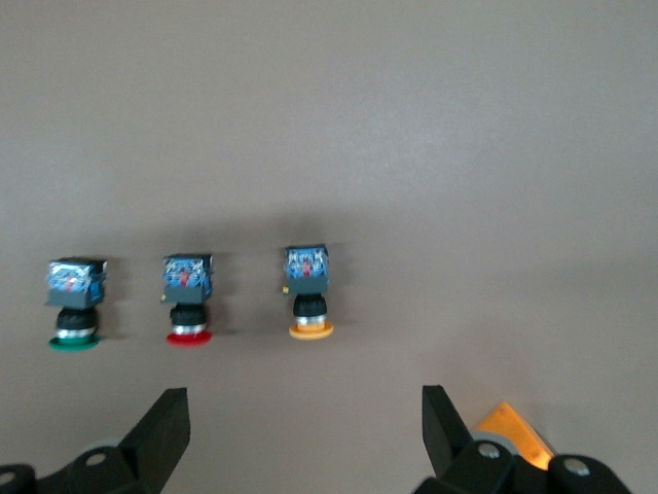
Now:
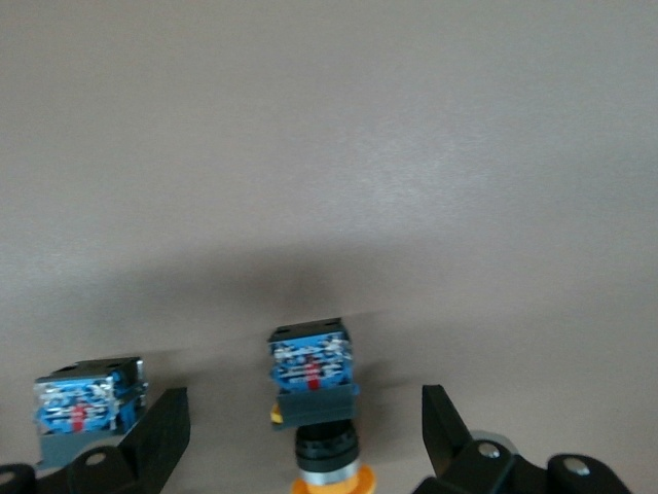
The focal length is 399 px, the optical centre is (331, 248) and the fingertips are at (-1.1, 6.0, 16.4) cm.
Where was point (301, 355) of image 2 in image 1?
[302, 257]
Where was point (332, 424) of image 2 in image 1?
[314, 294]
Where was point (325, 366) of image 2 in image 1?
[313, 264]
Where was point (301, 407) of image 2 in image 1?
[299, 284]
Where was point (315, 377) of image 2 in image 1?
[307, 269]
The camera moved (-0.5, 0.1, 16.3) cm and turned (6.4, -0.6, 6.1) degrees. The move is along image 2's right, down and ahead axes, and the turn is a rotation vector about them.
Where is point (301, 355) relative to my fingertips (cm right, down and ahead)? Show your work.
In image 1: (302, 257)
Lens distortion: small
With the camera's turn undone = (302, 257) rotated by (-6.4, 0.6, -6.1) degrees = (309, 305)
Parallax in y = 305 − 355 = -50 px
Pixels from centre = 305 − 248 = 57 px
Depth = (focal length × move down − pixels from centre × move ahead) ÷ parallax = (399 × 0.1 − 57 × 16.3) ÷ (-50) = (39.9 − 929.1) ÷ (-50) = -889.2 ÷ (-50) = 17.8 cm
Right of the camera = (x − centre x) × depth ÷ focal length = (301 − 331) × 17.8 ÷ 399 = -1.3 cm
Down from the camera = (y − centre y) × depth ÷ focal length = (355 − 248) × 17.8 ÷ 399 = 4.8 cm
Offset = (right, down, depth) − fingertips = (-1.3, 4.8, 17.8) − (-1.1, 6.0, 16.4) = (-0.2, -1.2, 1.4) cm
Between the fingers? no
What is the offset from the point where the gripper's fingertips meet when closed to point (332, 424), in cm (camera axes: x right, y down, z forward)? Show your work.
In image 1: (314, 294)
Lens distortion: small
With the camera's turn undone = (314, 294) rotated by (-6.4, 0.6, -6.1) degrees = (325, 341)
Parallax in y = 341 − 424 = -83 px
Pixels from centre = 341 − 248 = 93 px
Depth = (focal length × move down − pixels from centre × move ahead) ÷ parallax = (399 × 0.1 − 93 × 16.3) ÷ (-83) = (39.9 − 1515.9) ÷ (-83) = -1476 ÷ (-83) = 17.8 cm
Right of the camera = (x − centre x) × depth ÷ focal length = (332 − 331) × 17.8 ÷ 399 = 0.0 cm
Down from the camera = (y − centre y) × depth ÷ focal length = (424 − 248) × 17.8 ÷ 399 = 7.9 cm
Offset = (right, down, depth) − fingertips = (0.0, 7.9, 17.8) − (-1.1, 6.0, 16.4) = (1.1, 1.9, 1.4) cm
Between the fingers? no
